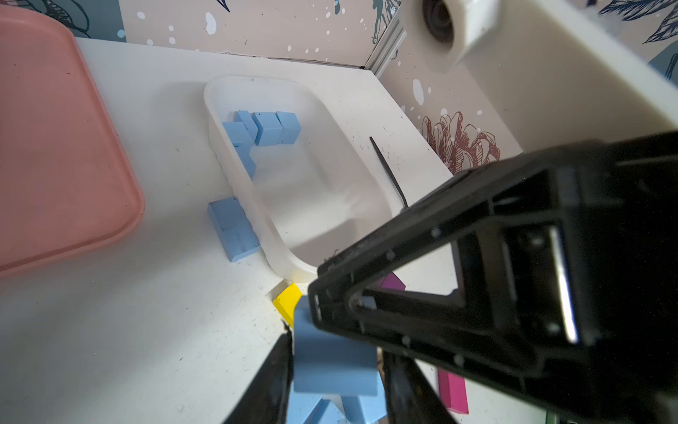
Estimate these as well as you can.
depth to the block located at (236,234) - 24.0 centimetres.
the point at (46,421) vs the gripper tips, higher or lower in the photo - Lower.
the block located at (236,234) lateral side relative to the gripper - Left.
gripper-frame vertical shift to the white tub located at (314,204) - 5.5 centimetres down.
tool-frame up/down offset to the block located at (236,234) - 4.4 centimetres down.
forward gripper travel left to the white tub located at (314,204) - 23.0 centimetres.
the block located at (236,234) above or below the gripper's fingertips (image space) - Above.
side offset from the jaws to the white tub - 3.1 centimetres to the left.
